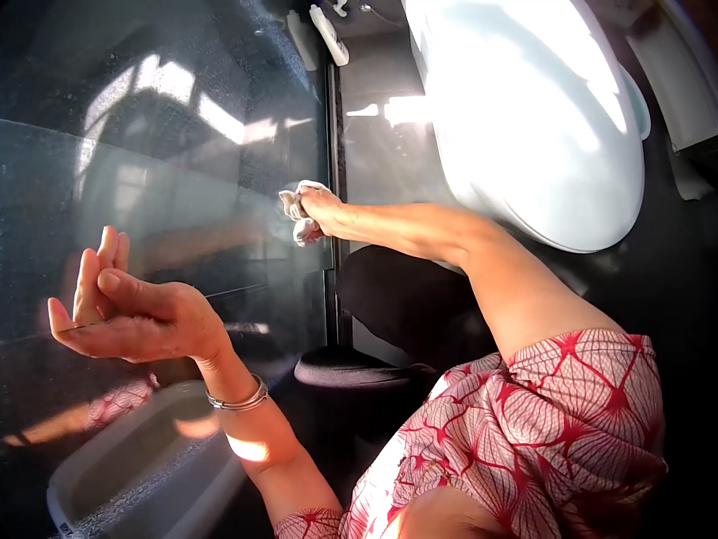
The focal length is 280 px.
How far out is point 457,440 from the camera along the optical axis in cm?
16.0

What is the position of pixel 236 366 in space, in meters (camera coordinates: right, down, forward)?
(-0.109, 0.087, 0.219)

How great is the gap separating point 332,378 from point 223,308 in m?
0.576

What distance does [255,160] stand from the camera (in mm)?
752

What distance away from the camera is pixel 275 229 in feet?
2.490

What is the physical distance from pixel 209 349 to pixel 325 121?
673 mm

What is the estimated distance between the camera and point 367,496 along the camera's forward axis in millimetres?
193

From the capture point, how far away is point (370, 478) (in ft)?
0.702

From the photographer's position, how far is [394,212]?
1.086ft

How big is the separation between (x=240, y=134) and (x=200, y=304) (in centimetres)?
72.4

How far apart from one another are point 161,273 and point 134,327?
90.7 cm

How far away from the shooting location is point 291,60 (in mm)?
408

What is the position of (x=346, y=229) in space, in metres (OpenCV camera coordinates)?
(-0.017, -0.056, 0.379)

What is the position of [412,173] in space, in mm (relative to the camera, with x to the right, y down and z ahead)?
(137, -241, 663)

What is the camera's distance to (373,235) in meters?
0.361

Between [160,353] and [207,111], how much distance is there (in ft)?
2.148

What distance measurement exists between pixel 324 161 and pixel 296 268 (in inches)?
12.05

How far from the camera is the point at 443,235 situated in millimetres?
287
